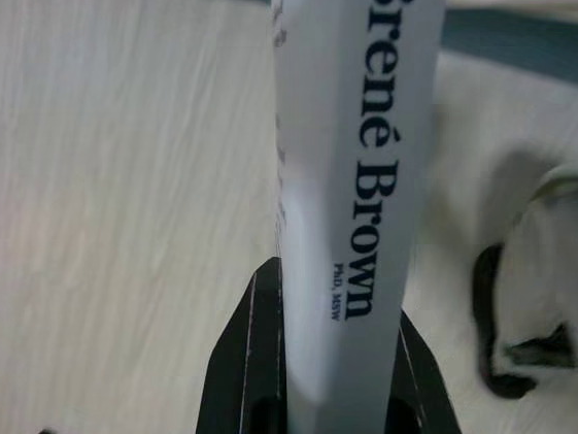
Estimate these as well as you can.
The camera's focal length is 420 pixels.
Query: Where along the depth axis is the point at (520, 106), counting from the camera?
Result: 51.7cm
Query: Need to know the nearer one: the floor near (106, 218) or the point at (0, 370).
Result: the floor near (106, 218)
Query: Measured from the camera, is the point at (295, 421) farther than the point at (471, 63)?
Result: no
